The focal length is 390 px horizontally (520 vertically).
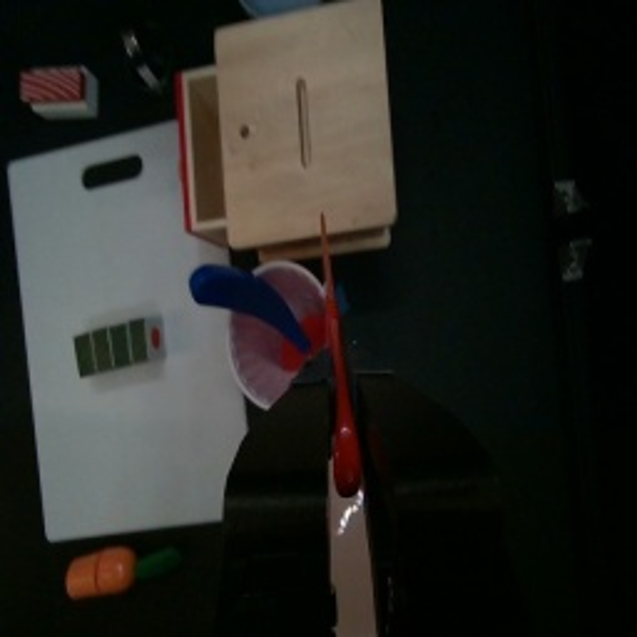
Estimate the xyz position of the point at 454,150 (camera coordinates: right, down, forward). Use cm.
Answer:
(15.2, -14.4, 44.1)

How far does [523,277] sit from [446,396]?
130 millimetres

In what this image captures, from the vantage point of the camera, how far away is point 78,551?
18.87 inches

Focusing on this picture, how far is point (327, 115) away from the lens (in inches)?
13.37

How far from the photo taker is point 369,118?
335 mm

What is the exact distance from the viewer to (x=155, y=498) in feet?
1.539

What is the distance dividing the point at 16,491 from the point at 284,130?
48.5 cm

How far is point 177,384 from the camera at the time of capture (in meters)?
0.471

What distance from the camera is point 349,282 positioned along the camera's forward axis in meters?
0.451

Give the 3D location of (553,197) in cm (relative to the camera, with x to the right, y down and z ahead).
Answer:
(25.2, -9.9, 41.8)

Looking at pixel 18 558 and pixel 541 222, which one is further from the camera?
pixel 18 558

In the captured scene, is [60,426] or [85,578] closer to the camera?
[85,578]

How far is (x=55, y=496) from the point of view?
1.594 feet

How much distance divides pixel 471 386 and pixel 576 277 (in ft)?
0.459

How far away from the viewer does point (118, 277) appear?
486mm

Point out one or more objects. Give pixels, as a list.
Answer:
- blue knife (237, 292)

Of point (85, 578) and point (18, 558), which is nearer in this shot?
point (85, 578)

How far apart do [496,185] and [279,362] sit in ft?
0.928
